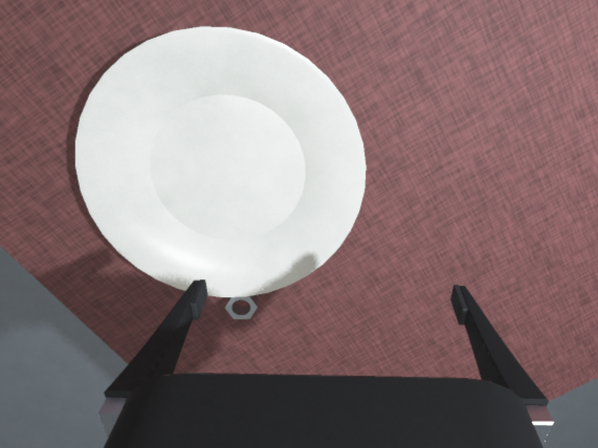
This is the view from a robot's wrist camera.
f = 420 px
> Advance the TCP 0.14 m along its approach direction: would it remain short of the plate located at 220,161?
No
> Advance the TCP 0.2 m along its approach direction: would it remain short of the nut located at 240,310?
No
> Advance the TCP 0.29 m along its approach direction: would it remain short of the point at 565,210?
No
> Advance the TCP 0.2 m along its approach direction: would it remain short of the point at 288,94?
No
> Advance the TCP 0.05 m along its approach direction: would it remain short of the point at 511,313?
Yes
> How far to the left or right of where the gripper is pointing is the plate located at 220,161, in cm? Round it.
Left 7 cm
